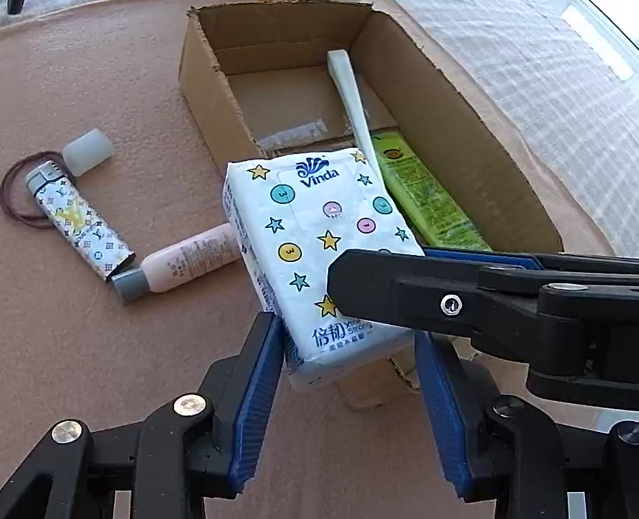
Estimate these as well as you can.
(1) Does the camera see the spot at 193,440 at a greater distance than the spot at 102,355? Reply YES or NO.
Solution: NO
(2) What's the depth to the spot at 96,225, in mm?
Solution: 204 millimetres
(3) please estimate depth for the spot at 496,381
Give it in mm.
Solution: 259 millimetres
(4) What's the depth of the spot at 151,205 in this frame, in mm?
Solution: 232 millimetres
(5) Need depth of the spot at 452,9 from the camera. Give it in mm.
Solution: 526 millimetres
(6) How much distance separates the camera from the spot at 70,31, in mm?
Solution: 264 millimetres
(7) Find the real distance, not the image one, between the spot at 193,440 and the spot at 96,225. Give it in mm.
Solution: 168 millimetres
